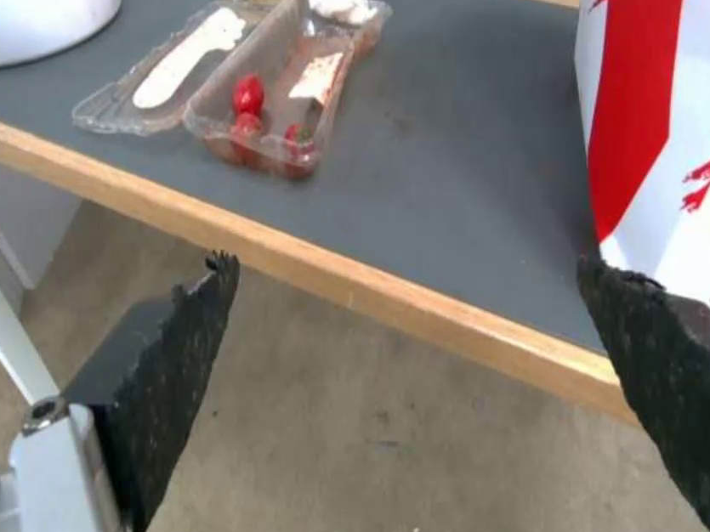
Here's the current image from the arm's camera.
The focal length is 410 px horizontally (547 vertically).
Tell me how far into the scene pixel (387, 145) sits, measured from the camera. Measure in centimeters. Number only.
33
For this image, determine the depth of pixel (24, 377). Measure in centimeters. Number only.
92
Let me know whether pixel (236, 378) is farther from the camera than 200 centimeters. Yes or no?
no
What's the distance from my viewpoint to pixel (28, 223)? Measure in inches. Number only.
50
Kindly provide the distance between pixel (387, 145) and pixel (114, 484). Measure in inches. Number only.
11
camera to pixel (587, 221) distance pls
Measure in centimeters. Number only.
28
